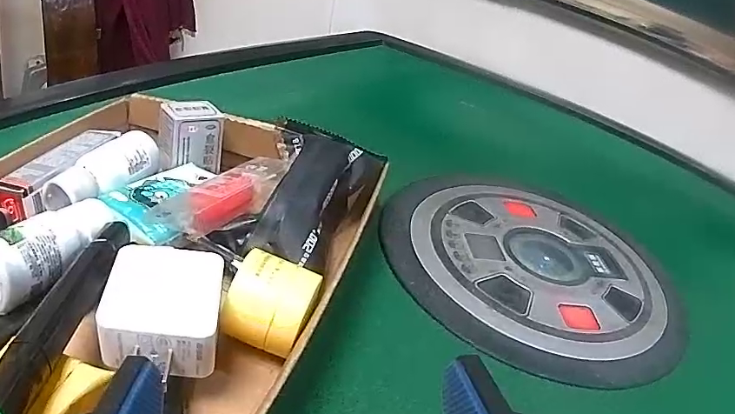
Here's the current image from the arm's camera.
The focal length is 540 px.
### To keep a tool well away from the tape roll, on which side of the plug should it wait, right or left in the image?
left

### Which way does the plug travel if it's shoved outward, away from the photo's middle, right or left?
left

